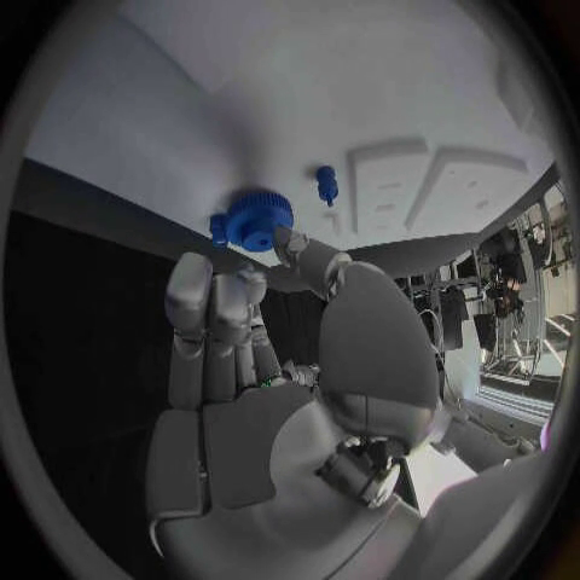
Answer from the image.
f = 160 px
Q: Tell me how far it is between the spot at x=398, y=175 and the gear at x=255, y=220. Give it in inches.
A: The distance is about 4.4in.
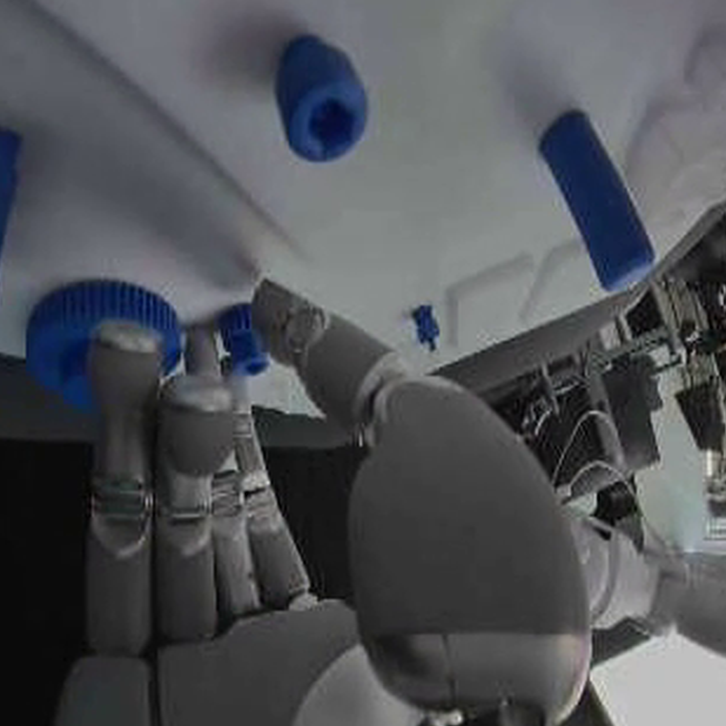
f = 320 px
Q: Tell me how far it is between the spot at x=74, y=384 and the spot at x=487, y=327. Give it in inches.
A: The distance is about 10.2in.
